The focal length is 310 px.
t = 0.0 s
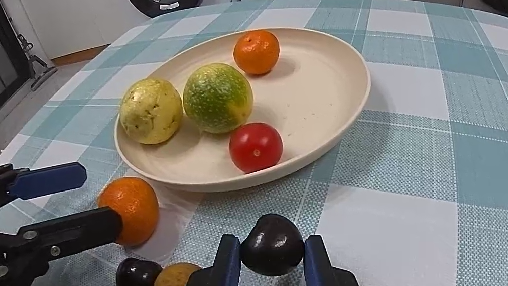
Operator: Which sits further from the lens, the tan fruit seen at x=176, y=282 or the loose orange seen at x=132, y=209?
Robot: Comparing how far the loose orange seen at x=132, y=209 and the tan fruit seen at x=176, y=282 are from the camera, the farther is the loose orange.
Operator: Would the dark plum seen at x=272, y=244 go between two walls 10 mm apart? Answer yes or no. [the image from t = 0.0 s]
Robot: no
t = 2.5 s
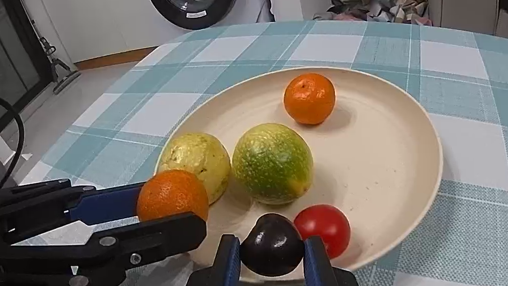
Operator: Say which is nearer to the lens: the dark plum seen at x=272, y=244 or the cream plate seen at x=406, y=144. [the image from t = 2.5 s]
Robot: Comparing how far the dark plum seen at x=272, y=244 and the cream plate seen at x=406, y=144 are from the camera, the nearer is the dark plum.
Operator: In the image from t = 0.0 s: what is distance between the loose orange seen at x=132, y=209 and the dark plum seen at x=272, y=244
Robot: Taking depth into account, the loose orange seen at x=132, y=209 and the dark plum seen at x=272, y=244 are 83 mm apart.
